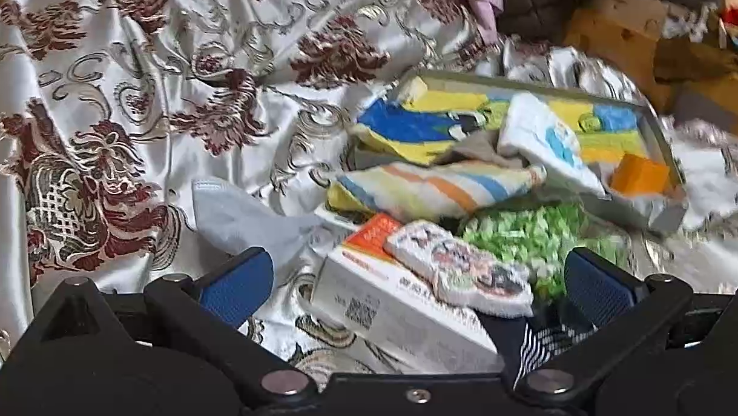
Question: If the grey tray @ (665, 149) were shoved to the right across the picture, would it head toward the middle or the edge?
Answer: The edge.

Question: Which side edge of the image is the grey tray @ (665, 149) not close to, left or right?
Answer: Left.

